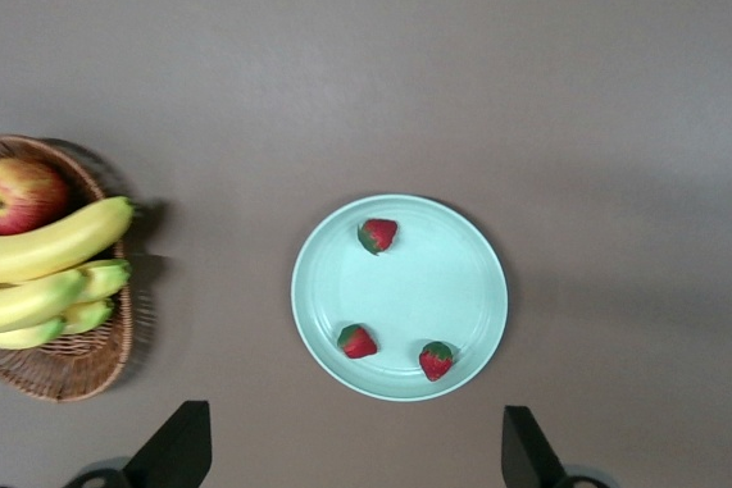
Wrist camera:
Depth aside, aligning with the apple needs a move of 31.7 cm to the left and 8.9 cm up.
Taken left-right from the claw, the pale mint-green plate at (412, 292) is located 3.2 cm to the right.
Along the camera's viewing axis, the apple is 43.7 cm out.
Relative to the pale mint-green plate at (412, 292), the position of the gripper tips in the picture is lower.
